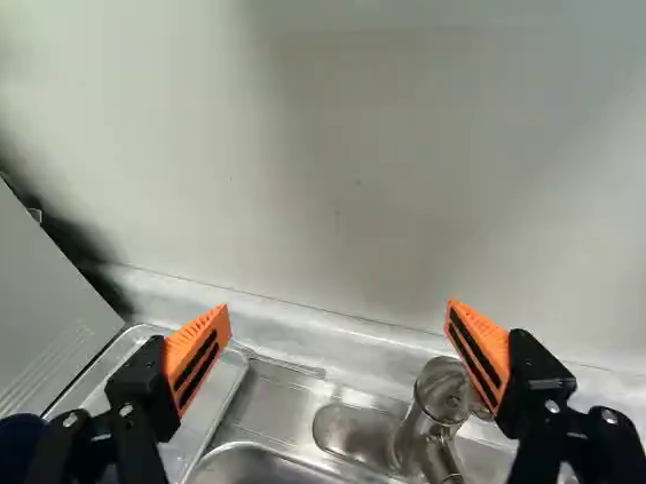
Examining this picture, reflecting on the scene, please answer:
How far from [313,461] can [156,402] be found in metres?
0.307

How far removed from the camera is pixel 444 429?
8.74 inches

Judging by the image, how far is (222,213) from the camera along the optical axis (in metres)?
0.329

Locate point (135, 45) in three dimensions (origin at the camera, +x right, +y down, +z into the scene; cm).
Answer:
(-15.7, -16.5, 23.4)

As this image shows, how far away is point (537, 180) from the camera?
20.0 centimetres

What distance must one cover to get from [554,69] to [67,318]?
578mm

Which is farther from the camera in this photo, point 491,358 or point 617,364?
point 617,364

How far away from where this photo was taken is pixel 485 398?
128mm

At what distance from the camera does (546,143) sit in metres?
0.184

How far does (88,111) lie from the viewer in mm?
295

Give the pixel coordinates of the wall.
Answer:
[336, 166]

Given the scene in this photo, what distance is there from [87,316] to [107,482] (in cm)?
22.7

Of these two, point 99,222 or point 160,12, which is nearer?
point 160,12

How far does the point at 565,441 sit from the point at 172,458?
0.423m

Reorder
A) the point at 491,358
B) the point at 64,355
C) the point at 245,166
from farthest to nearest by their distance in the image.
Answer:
1. the point at 64,355
2. the point at 245,166
3. the point at 491,358

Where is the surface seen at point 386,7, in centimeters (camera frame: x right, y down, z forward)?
(3.9, -14.5, 16.8)

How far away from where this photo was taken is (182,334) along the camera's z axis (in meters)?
0.142

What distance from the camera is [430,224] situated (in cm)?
25.2
